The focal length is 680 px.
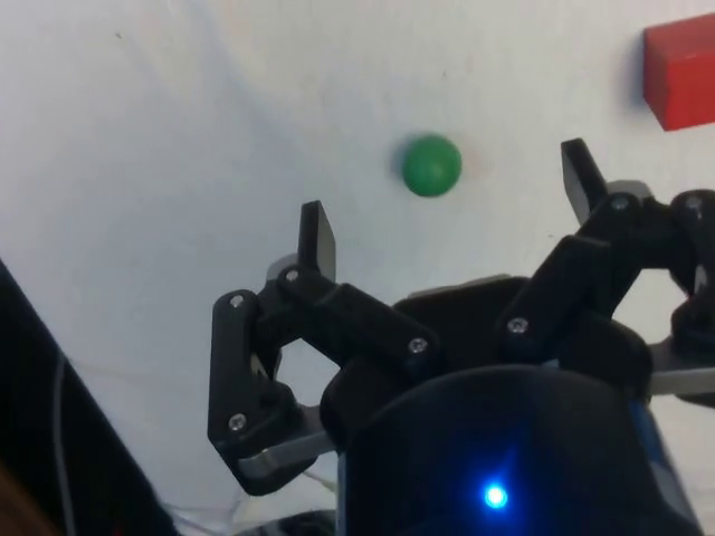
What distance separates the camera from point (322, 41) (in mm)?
440

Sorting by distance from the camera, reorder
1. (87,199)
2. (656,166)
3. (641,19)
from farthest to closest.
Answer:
(87,199)
(656,166)
(641,19)

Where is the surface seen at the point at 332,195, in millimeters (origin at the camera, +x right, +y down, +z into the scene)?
(-21, -64, 515)

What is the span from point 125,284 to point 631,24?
435 mm

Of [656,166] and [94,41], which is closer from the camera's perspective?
[94,41]

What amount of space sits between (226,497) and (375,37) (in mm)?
583

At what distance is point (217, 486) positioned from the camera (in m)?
0.795

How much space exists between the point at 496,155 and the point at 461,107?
0.047 meters

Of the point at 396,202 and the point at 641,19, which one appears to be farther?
the point at 396,202

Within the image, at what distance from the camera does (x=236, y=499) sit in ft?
2.656

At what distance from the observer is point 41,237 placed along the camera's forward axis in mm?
556

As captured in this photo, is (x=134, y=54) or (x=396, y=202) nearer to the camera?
(x=134, y=54)

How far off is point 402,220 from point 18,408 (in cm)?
71.4

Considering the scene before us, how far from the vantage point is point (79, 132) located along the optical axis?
0.491 meters

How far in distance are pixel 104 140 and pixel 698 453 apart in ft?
2.113

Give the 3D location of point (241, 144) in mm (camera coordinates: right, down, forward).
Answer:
(-85, -98, 490)

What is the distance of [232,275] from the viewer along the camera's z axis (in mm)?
574

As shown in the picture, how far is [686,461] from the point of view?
721mm

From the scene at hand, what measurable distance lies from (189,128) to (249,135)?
4.3 centimetres

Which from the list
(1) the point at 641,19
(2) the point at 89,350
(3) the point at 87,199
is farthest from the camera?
(2) the point at 89,350

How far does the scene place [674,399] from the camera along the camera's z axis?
2.170 feet

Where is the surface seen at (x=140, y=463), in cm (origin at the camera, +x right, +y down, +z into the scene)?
(-24.6, 20.6, 76.7)

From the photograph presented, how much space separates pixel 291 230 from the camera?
1.768 ft
